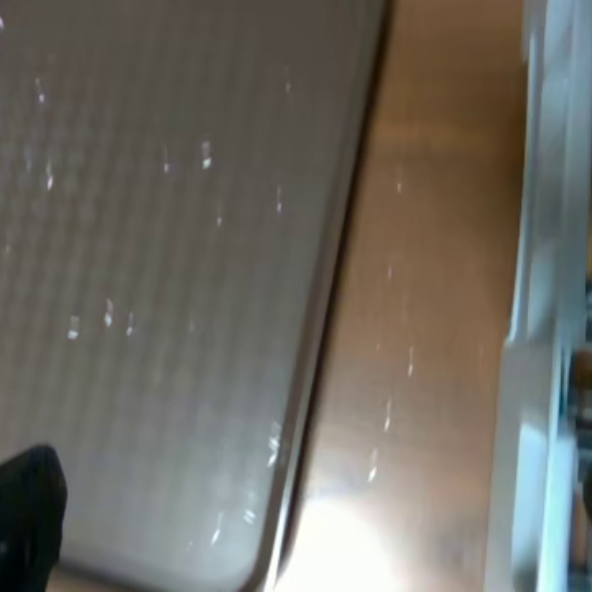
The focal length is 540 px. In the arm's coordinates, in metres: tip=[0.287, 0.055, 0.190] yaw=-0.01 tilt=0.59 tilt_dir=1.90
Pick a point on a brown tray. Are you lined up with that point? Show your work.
Brown tray: pixel (104, 293)
Spot straight below the gripper: (398, 404)
Offset right in the image ≈ -0.180 m
Offset up in the image ≈ 0.063 m
Image right, in the arm's axes = (cos(yaw), sin(yaw)) = (cos(-0.01), sin(-0.01)) = (1.000, -0.010)
Image up, in the arm's axes = (-sin(yaw), cos(yaw)) = (0.010, 1.000)
Move = offset right × image right + offset up × image up = -0.180 × (1.000, -0.010) + 0.063 × (0.010, 1.000) = (-0.179, 0.065) m
Target = tip + move = (0.287, 0.055) + (-0.179, 0.065) = (0.108, 0.120) m
Length of the move = √((-0.179)² + 0.065²) = 0.190 m
Lined up (within 0.02 m)? 0.190 ≥ 0.02, so no
